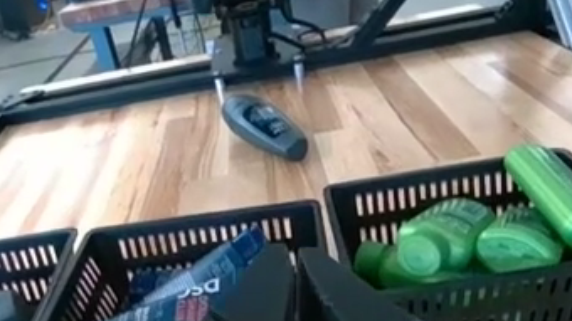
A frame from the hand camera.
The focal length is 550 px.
**Question:** Depth comparison between pixel x=143, y=138 and pixel x=261, y=37: which is farther?
**Answer:** Pixel x=261, y=37

**Question:** distance from camera to pixel x=571, y=120? Round it. Spell it out.
**Answer:** Twenty-one inches

**Question:** So how far away from us is pixel x=66, y=69 in this picture? Round it. Spell it out.
**Answer:** One hundred sixty-six inches

**Question:** Which one is closer to the lens, pixel x=160, y=301 or pixel x=266, y=116, in this image?
**Answer:** Pixel x=160, y=301

**Question:** Tell me how far into the scene pixel x=381, y=14 sits, measured from the camera. Round it. Spell it out.
**Answer:** Thirty inches

**Question:** Determine the distance from pixel x=66, y=69 to pixel x=381, y=14. Round it. Spell it out.
**Answer:** One hundred fifty-seven inches

